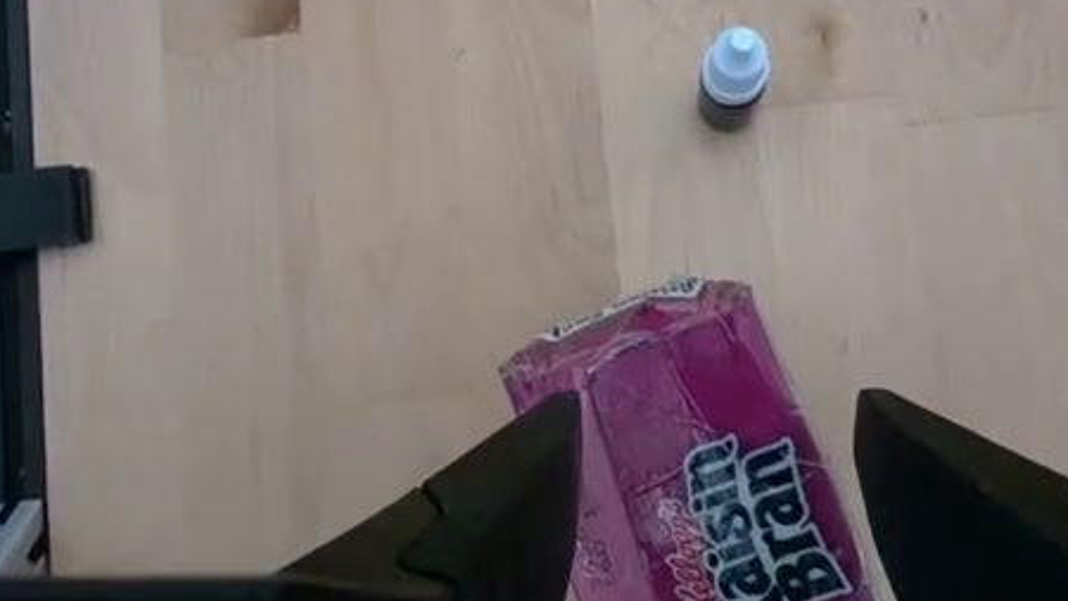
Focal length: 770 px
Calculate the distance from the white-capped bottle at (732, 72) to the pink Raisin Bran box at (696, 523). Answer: 5.2 inches
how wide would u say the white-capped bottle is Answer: 0.7 inches
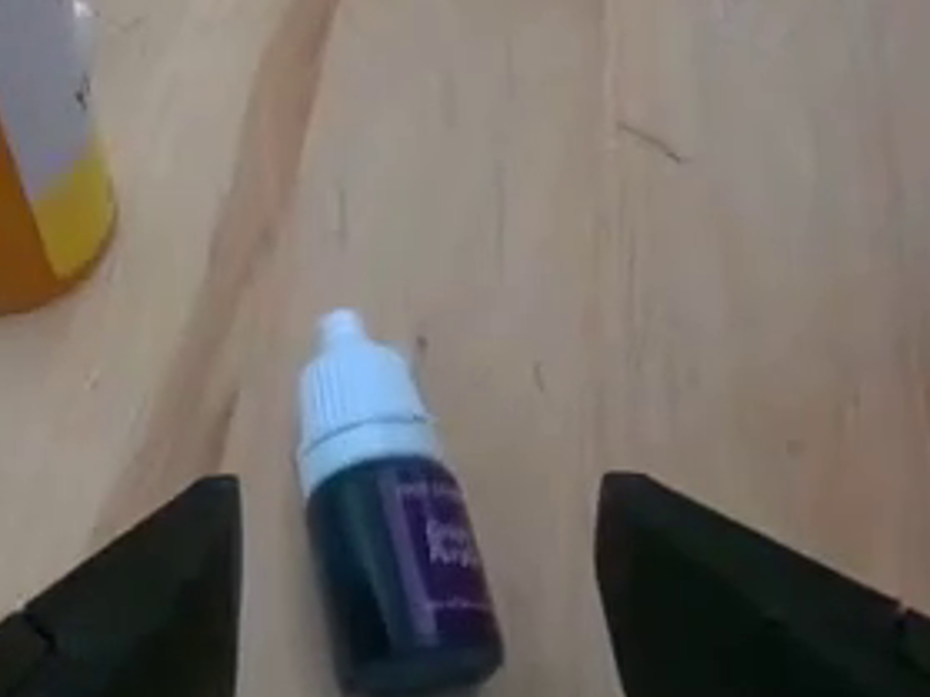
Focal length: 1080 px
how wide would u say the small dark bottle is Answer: 0.7 inches
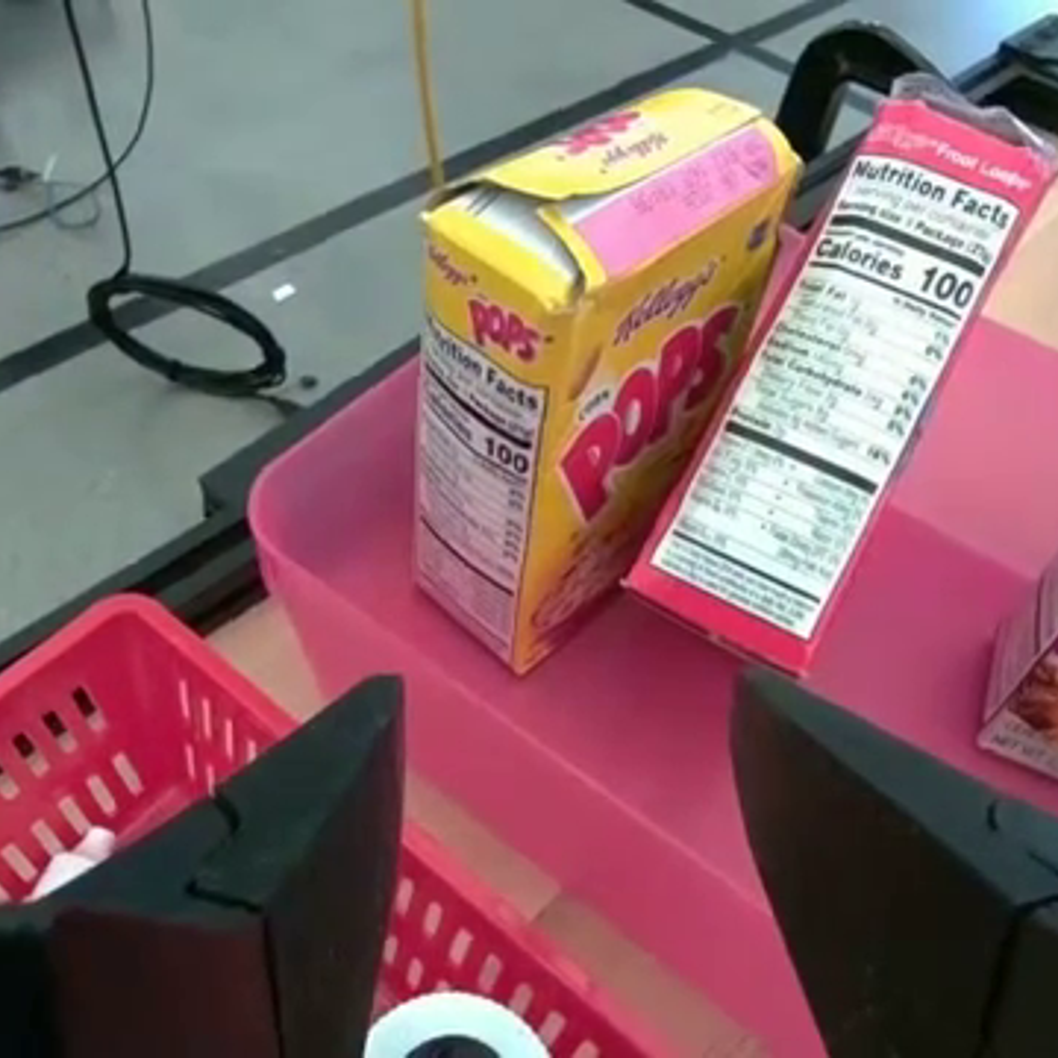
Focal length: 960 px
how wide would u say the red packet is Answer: 1.4 inches
